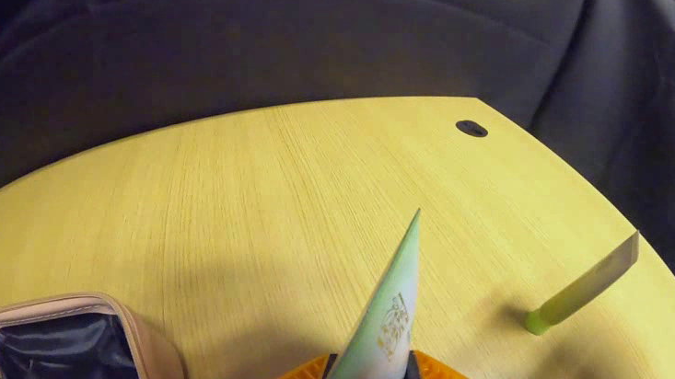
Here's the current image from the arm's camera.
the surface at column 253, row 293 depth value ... 8.1in
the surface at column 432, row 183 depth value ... 12.6in
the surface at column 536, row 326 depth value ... 7.0in
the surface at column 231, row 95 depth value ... 15.1in
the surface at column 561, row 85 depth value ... 20.1in
